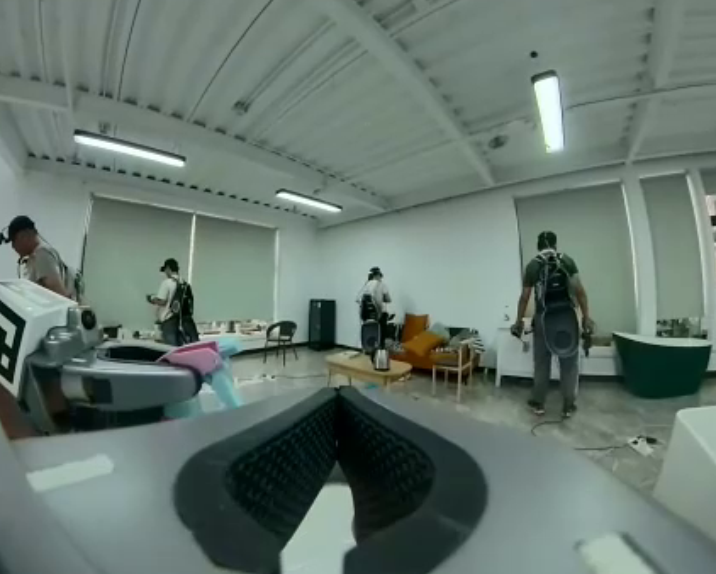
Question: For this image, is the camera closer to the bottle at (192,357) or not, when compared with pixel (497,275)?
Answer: yes

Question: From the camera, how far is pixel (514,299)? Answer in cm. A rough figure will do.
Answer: about 347 cm

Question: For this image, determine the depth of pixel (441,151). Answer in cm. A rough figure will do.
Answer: about 292 cm

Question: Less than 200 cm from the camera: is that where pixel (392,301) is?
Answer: no

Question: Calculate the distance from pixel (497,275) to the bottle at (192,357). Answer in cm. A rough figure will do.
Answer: about 411 cm

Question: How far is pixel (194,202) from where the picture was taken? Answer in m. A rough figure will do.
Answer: about 3.86 m

